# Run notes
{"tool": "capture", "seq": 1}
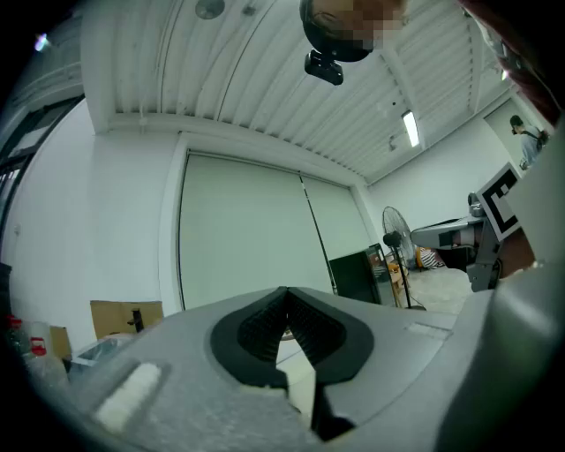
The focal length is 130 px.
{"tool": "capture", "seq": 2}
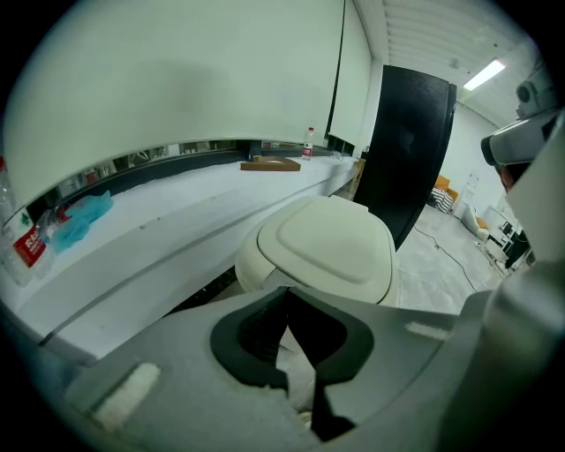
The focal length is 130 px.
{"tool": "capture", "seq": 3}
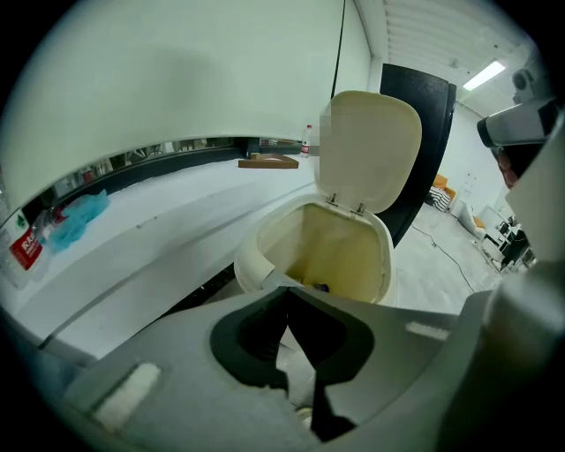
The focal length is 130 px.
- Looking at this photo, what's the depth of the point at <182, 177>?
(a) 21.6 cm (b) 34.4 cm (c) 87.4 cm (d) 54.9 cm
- b
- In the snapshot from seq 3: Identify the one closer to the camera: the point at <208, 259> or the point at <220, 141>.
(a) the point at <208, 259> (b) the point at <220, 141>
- a
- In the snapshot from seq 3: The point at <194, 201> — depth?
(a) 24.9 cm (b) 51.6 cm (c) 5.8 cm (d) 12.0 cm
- a
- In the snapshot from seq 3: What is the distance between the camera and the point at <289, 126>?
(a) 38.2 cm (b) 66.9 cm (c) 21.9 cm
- b
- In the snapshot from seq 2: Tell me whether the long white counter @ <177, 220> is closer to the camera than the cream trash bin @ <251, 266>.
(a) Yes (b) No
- b
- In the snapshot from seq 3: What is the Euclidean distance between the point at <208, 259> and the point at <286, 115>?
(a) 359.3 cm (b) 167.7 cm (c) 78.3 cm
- c
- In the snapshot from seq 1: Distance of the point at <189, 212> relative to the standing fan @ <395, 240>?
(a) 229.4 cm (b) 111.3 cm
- a
